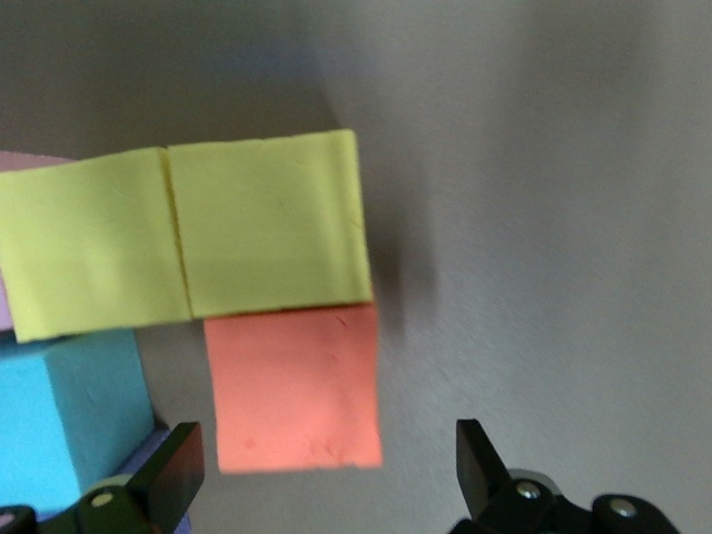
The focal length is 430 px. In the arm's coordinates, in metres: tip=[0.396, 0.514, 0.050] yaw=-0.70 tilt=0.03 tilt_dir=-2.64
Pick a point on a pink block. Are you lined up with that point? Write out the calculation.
Pink block: at (11, 160)
Where the gripper would land: (330, 425)
Offset right in the picture ≈ -0.118 m
Offset up in the picture ≈ 0.101 m
Picture right, in the arm's axes = (cos(yaw), sin(yaw)) = (cos(-0.70), sin(-0.70)) = (0.765, -0.644)
Picture up, in the arm's axes = (-sin(yaw), cos(yaw)) = (0.644, 0.765)
Move = offset right × picture right + offset up × picture up = -0.118 × (0.765, -0.644) + 0.101 × (0.644, 0.765) = (-0.025, 0.153) m
New position = tip + move = (0.396, 0.514) + (-0.025, 0.153) = (0.371, 0.667) m
Distance to move = √((-0.025)² + 0.153²) = 0.155 m
Lined up (within 0.02 m)? 0.155 ≥ 0.02, so no
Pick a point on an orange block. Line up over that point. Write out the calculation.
Orange block: at (293, 372)
Where the gripper would land: (330, 425)
Offset right in the picture ≈ -0.013 m
Offset up in the picture ≈ 0.025 m
Picture right, in the arm's axes = (cos(yaw), sin(yaw)) = (cos(-0.70), sin(-0.70)) = (0.765, -0.644)
Picture up, in the arm's axes = (-sin(yaw), cos(yaw)) = (0.644, 0.765)
Move = offset right × picture right + offset up × picture up = -0.013 × (0.765, -0.644) + 0.025 × (0.644, 0.765) = (0.006, 0.027) m
New position = tip + move = (0.396, 0.514) + (0.006, 0.027) = (0.402, 0.541) m
Distance to move = √(0.006² + 0.027²) = 0.028 m
Lined up before the move (within 0.02 m)? 0.028 ≥ 0.02, so no
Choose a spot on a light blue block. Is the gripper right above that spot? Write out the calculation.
Light blue block: at (75, 405)
Where the gripper would land: (330, 425)
Offset right in the picture ≈ -0.099 m
Offset up in the picture ≈ 0.008 m
Picture right, in the arm's axes = (cos(yaw), sin(yaw)) = (cos(-0.70), sin(-0.70)) = (0.765, -0.644)
Picture up, in the arm's axes = (-sin(yaw), cos(yaw)) = (0.644, 0.765)
Move = offset right × picture right + offset up × picture up = -0.099 × (0.765, -0.644) + 0.008 × (0.644, 0.765) = (-0.071, 0.070) m
New position = tip + move = (0.396, 0.514) + (-0.071, 0.070) = (0.325, 0.584) m
Distance to move = √((-0.071)² + 0.070²) = 0.100 m
Lined up (within 0.02 m)? 0.100 ≥ 0.02, so no
